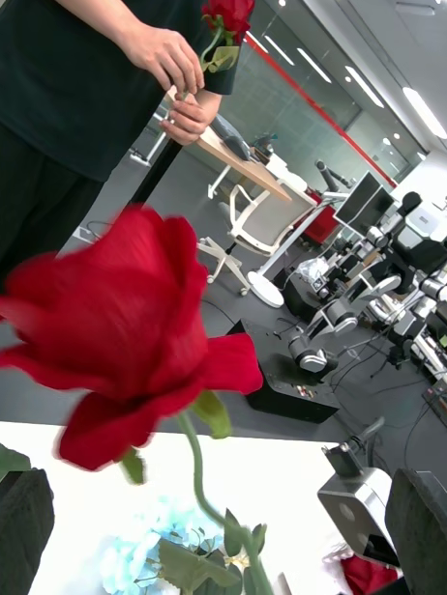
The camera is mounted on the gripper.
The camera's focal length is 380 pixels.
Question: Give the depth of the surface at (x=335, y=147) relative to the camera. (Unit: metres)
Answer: 6.224

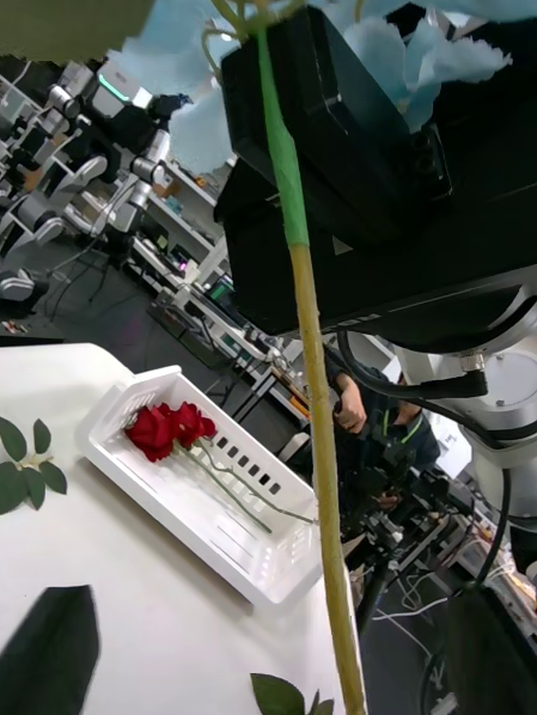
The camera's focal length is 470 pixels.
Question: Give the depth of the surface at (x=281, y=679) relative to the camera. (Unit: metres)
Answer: 0.498

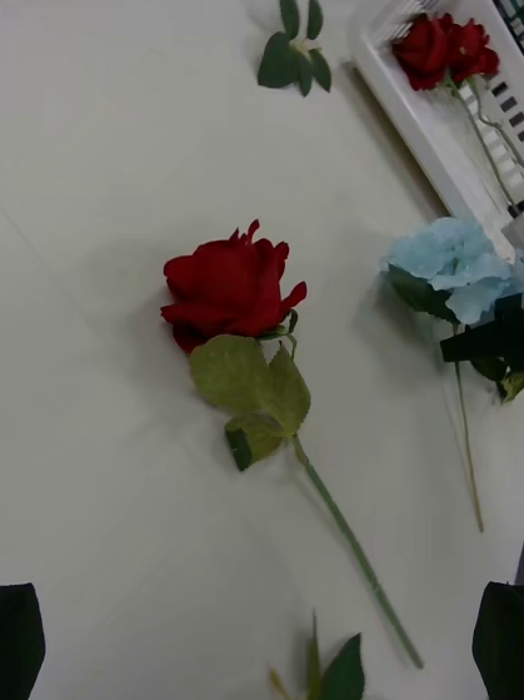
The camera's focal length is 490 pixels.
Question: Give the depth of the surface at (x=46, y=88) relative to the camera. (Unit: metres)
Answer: 0.302

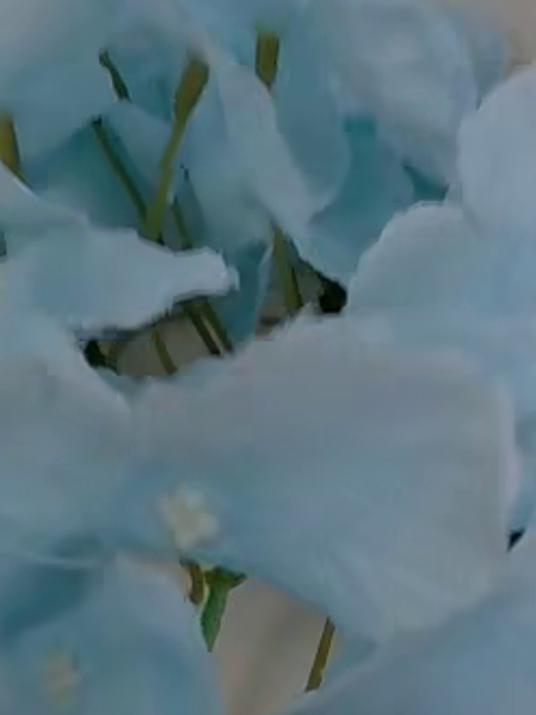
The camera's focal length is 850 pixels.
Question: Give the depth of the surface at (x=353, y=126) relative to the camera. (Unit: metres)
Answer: 0.132

